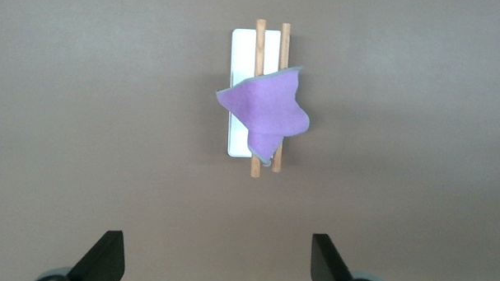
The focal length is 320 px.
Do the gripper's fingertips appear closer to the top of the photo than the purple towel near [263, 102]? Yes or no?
No

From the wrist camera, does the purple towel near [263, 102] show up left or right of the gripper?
Right

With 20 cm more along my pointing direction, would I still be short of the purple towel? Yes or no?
Yes

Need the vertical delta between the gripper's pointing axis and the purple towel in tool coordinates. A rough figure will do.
Up: 8 cm

